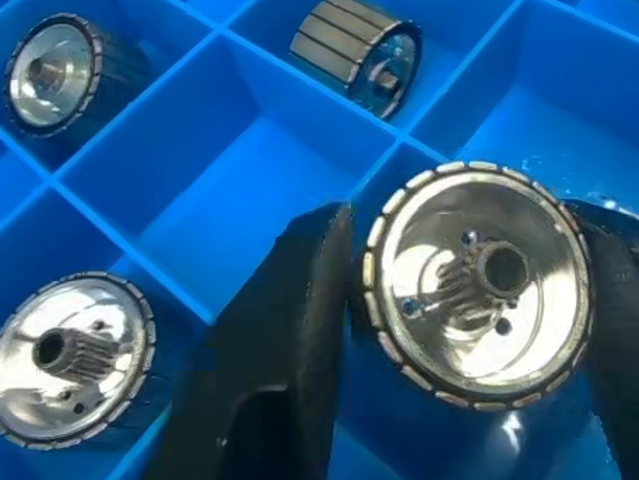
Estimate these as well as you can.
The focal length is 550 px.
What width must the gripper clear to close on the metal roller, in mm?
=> The real-world width of the metal roller is close to 37 millimeters.
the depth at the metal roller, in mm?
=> In this image, the depth of the metal roller is roughly 88 millimeters.
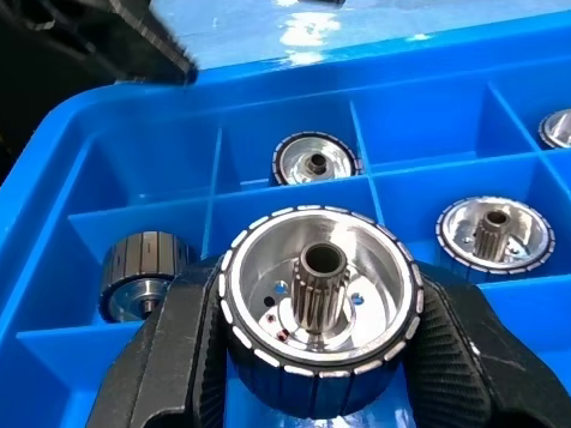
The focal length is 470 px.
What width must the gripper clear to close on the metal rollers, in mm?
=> The real-world width of the metal rollers is close to 32 millimeters.
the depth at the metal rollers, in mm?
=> In this image, the depth of the metal rollers is roughly 76 millimeters.
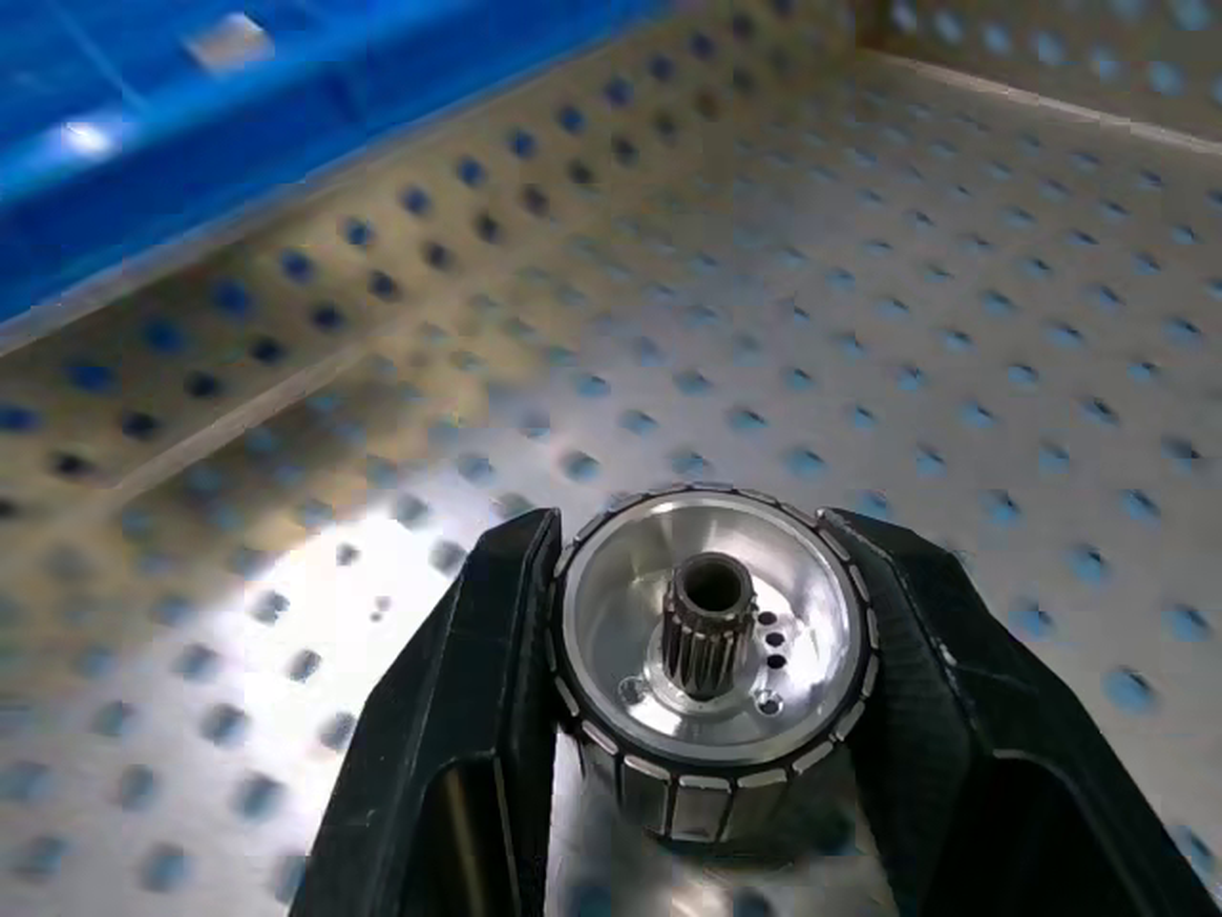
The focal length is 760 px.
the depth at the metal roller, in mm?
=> In this image, the depth of the metal roller is roughly 75 millimeters.
